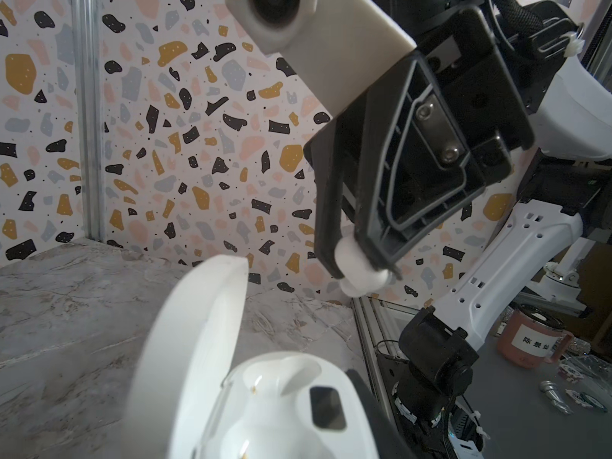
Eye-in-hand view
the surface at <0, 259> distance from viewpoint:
0.460 meters.
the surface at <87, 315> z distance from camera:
0.397 meters.
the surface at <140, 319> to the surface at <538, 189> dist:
0.634 meters.
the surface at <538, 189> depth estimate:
0.371 meters.
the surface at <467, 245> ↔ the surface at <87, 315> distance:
0.831 meters.
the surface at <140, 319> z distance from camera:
0.422 meters.
